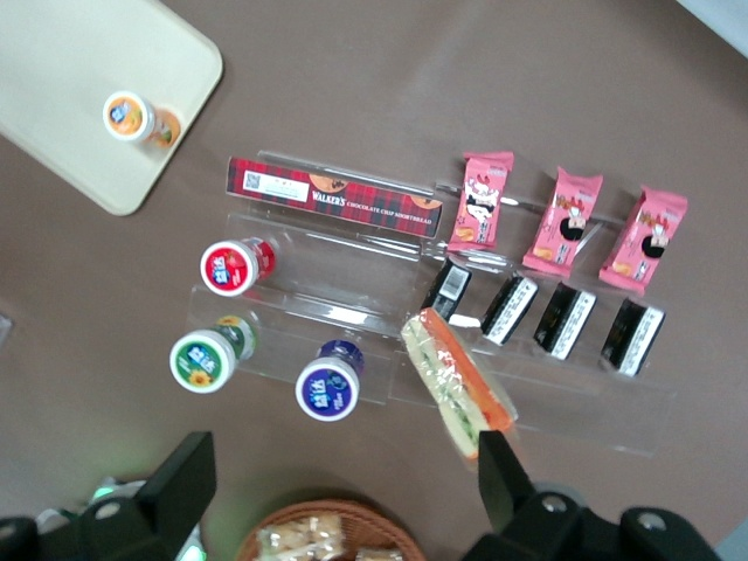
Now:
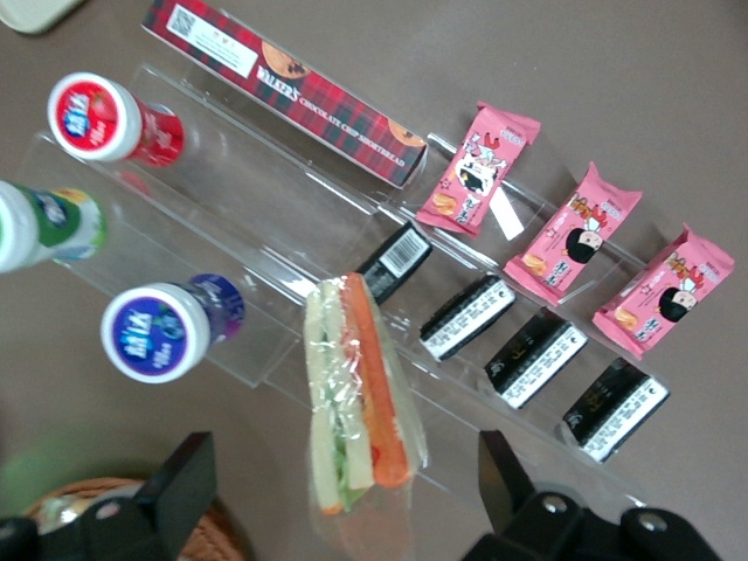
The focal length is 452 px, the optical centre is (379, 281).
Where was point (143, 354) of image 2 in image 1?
[326, 404]
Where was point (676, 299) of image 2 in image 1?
[653, 243]
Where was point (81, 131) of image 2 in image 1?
[225, 279]
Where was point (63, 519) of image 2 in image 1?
[274, 544]
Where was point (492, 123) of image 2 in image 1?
[479, 167]
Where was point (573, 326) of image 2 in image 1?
[583, 291]
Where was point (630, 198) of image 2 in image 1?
[595, 182]
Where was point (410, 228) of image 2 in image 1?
[452, 265]
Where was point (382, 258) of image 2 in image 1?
[441, 291]
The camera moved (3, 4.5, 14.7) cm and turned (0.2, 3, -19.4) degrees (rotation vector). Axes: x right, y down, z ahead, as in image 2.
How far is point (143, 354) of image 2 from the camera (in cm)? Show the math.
In image 1: (326, 404)
Lens distortion: small
Without the rotation = (326, 404) rotated by (-0.2, -3, 19.4) degrees = (264, 378)
Shift in x = 264 - 143 = 121 px
Pixels from centre = 264 - 379 = -115 px
Depth = (focal length * move right - pixels from centre * move ahead) / shift = (452 * 3 - (-115) * 14.7) / 121 = (1356 - (-1690.5)) / 121 = 3046.5 / 121 = 25.2 cm
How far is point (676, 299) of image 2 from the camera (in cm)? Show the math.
In image 1: (653, 243)
Lens distortion: small
Without the rotation = (653, 243) rotated by (-0.2, -3, 19.4) degrees = (619, 332)
Shift in x = 619 - 676 = -57 px
Pixels from centre = 619 - 379 = 240 px
Depth = (focal length * move right - pixels from centre * move ahead) / shift = (452 * 3 - 240 * 14.7) / (-57) = (1356 - 3528) / (-57) = -2172 / (-57) = 38.1 cm
